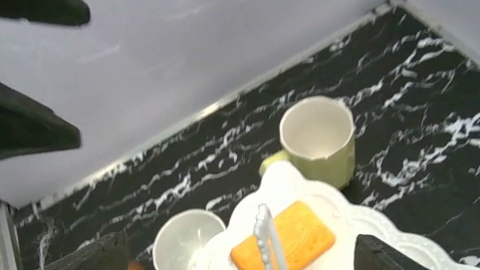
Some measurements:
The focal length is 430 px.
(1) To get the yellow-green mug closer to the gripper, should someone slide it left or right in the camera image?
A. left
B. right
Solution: A
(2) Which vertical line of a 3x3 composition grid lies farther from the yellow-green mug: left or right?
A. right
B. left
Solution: B
